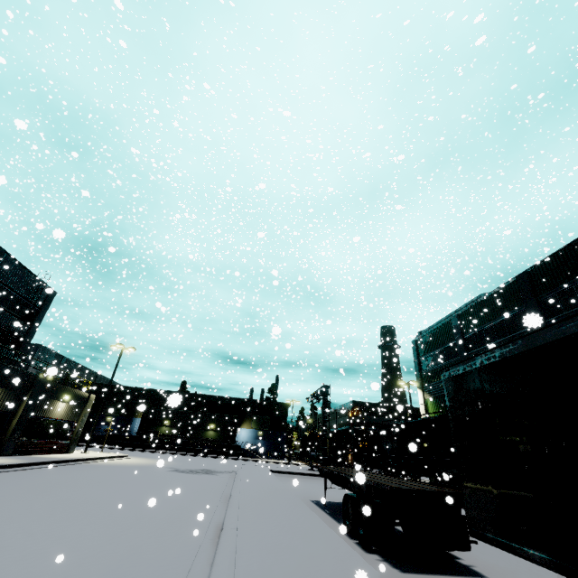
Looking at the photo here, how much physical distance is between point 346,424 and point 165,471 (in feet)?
145

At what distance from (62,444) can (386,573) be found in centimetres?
2847

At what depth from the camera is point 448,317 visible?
31391mm

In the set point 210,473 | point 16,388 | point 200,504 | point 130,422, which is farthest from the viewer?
point 130,422

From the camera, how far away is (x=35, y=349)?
52062 mm

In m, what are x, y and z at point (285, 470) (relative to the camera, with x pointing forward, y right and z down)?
(27.48, -0.30, 17.31)

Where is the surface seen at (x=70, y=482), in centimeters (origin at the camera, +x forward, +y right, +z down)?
(1276, -963, 855)

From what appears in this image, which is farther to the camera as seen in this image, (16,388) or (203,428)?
(203,428)

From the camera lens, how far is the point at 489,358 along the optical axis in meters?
5.02

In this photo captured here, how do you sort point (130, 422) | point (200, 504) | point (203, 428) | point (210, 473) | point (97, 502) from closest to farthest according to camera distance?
1. point (97, 502)
2. point (200, 504)
3. point (210, 473)
4. point (203, 428)
5. point (130, 422)

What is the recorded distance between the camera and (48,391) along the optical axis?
21.7 metres

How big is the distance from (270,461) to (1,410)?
3675cm

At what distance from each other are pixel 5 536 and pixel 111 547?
221 cm

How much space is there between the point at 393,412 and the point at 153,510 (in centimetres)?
5451

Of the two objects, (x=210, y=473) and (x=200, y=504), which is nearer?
(x=200, y=504)

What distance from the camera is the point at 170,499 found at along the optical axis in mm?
11062

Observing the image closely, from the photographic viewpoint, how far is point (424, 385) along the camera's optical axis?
108 feet

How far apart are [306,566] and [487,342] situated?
85.2ft

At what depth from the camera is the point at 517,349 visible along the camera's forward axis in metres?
4.46

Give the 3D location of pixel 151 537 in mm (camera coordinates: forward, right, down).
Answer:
(6664, -3176, 5737)

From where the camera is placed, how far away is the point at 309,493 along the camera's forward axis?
17.8 metres

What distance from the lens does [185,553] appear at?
5.95m
